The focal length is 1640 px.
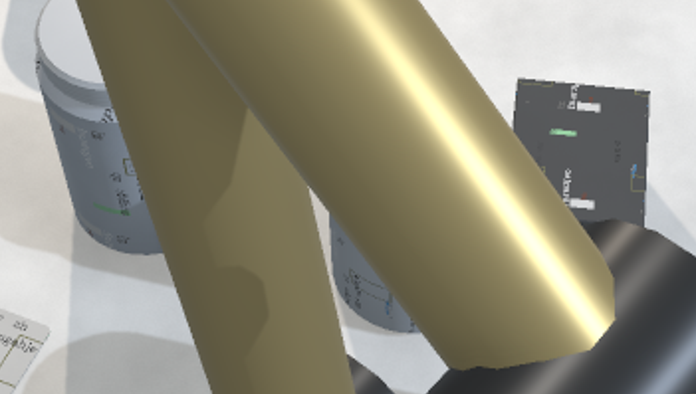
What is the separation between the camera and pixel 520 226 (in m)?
0.377

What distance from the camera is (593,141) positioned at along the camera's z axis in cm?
74.0

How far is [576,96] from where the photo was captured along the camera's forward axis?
29.75 inches

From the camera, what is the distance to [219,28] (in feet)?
1.203

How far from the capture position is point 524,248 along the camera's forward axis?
1.237 ft
